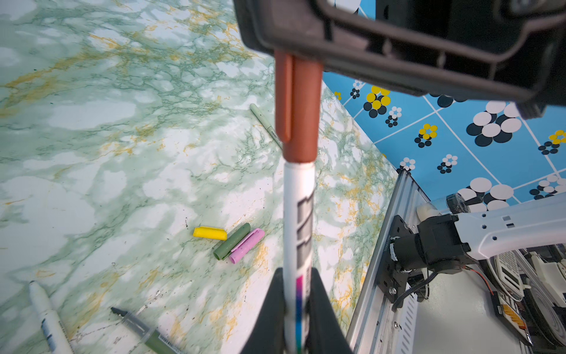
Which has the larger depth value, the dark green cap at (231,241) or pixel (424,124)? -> Pixel (424,124)
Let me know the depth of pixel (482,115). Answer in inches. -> 20.3 inches
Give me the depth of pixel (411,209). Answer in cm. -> 57.8 centimeters
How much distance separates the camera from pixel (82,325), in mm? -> 178 millimeters
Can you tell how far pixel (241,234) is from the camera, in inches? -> 10.9 inches
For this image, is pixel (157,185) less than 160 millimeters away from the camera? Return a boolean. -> False
